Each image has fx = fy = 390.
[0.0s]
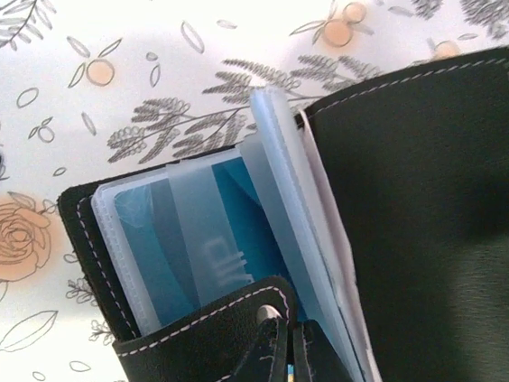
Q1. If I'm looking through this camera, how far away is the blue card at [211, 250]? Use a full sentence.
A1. The camera's distance to the blue card at [211, 250] comes out to 0.114 m.

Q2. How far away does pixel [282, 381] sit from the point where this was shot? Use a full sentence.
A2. Along the camera's viewing axis, pixel [282, 381] is 0.067 m out.

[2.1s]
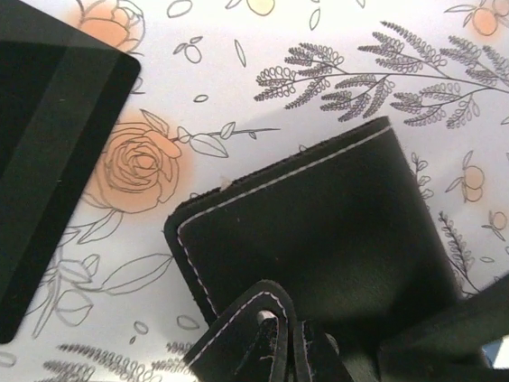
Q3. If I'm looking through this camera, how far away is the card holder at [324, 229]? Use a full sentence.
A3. In this image, the depth of the card holder at [324, 229] is roughly 0.106 m.

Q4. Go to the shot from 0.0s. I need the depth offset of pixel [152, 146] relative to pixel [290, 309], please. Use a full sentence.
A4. With pixel [290, 309] set to zero depth, pixel [152, 146] sits at 0.048 m.

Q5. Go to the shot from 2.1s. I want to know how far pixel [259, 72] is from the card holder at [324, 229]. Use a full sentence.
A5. Measured in 3D, the distance from pixel [259, 72] to the card holder at [324, 229] is 0.054 m.

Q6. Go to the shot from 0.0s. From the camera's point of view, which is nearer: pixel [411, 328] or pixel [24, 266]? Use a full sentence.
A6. The nearer to the camera, of pixel [411, 328] and pixel [24, 266], is pixel [411, 328].

